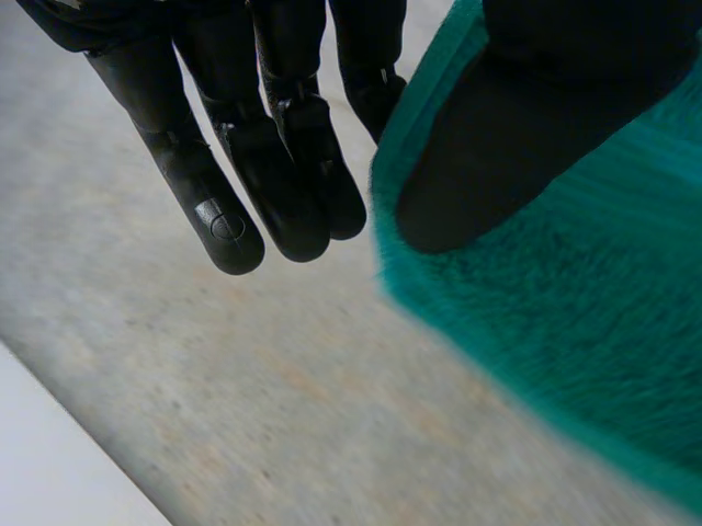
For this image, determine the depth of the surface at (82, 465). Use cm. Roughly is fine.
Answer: It's roughly 56 centimeters from the lens.
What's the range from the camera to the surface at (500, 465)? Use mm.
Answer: The depth is 420 millimeters.
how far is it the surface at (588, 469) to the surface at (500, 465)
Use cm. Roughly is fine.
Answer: Just about 8 centimeters.
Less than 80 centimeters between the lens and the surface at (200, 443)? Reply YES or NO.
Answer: YES
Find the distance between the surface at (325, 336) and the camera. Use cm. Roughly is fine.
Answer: Depth: 51 centimeters.
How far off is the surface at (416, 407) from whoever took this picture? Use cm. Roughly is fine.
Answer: Roughly 46 centimeters from the viewpoint.
